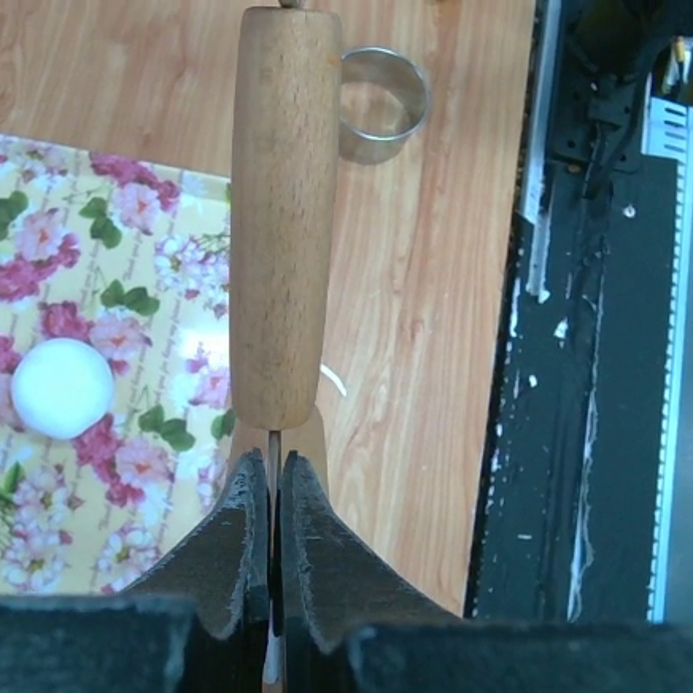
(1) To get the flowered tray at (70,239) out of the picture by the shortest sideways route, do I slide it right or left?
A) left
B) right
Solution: A) left
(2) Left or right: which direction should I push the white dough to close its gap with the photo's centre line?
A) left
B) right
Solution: B) right
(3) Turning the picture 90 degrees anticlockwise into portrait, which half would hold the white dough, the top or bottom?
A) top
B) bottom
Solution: B) bottom
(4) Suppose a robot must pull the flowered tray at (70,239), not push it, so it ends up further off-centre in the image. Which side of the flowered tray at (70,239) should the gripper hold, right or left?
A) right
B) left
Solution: B) left
